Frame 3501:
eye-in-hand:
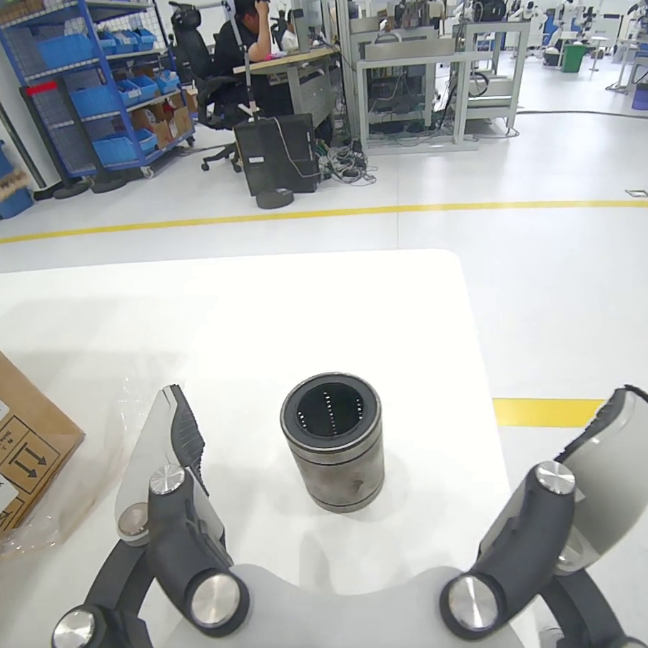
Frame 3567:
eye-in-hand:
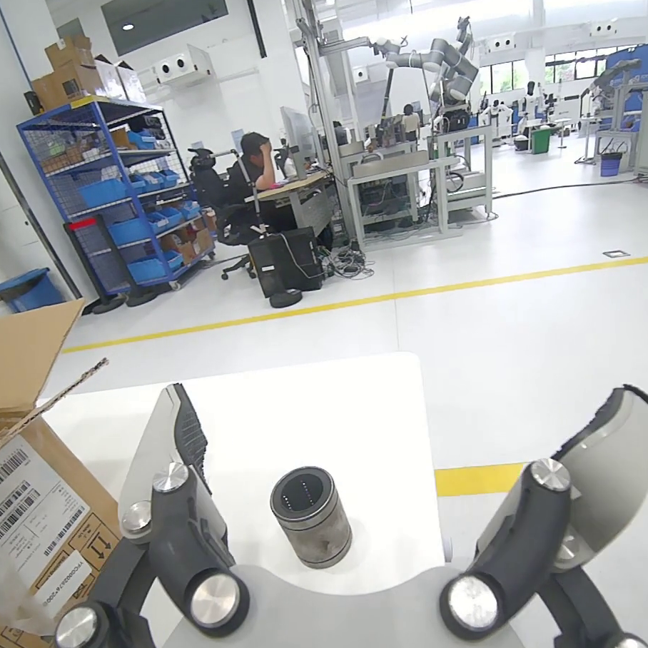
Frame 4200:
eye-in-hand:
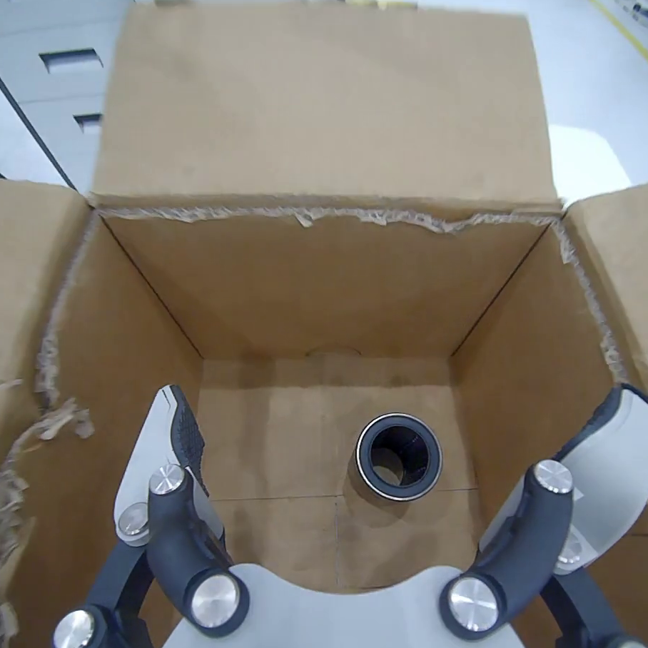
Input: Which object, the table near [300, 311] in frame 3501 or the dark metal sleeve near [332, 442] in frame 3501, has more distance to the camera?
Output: The table is deeper.
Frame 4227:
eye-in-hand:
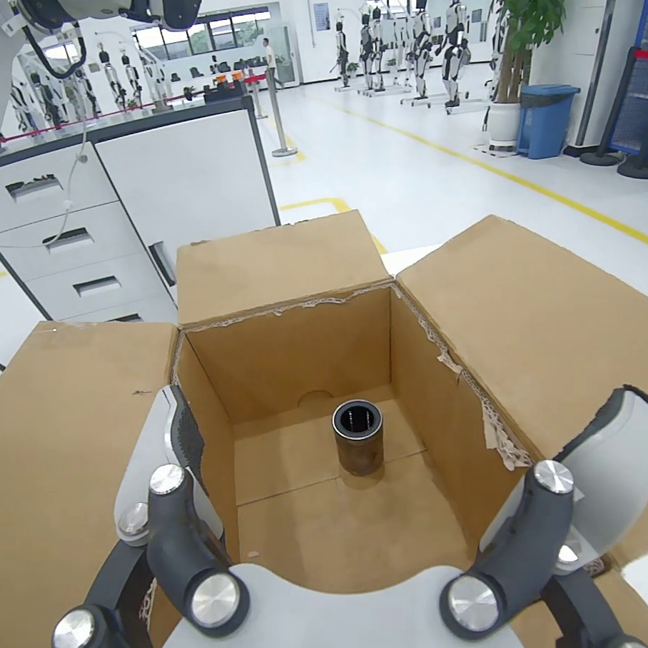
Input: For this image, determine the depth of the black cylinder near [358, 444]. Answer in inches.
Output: I'd estimate 13.4 in.
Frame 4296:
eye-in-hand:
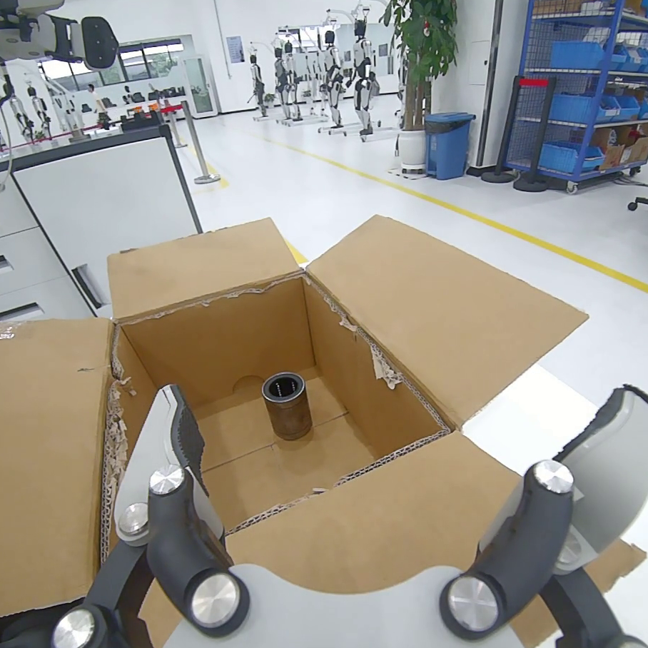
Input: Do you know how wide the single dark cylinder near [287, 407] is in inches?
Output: roughly 1.9 in
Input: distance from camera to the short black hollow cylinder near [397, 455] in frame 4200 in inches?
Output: That's 10.0 in.
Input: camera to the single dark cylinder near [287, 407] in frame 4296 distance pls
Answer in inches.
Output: Roughly 15.8 in.
